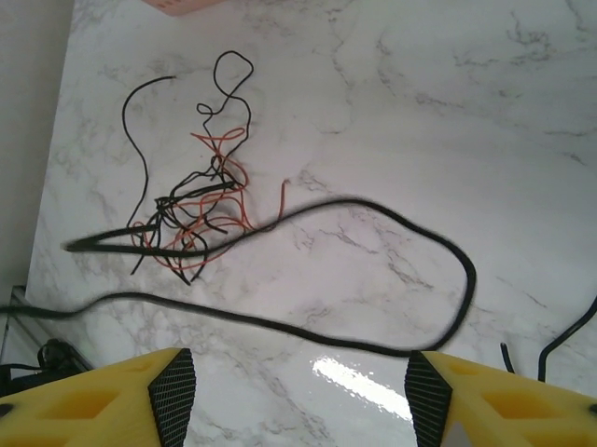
1. Is it point (471, 60) or point (100, 280) that's closer to the camera?
A. point (471, 60) B. point (100, 280)
A
2. Is it point (296, 423) or point (204, 29) that's closer to the camera?
A. point (296, 423) B. point (204, 29)
A
3. Is it point (482, 269) or point (56, 377) that's closer to the camera?
A. point (56, 377) B. point (482, 269)
B
4. camera to point (133, 159) distance pls
A. 281mm B. 183mm C. 431mm
C
5. Estimate the true distance between point (296, 423) and point (56, 377).
A. 175mm B. 347mm C. 124mm D. 246mm
B
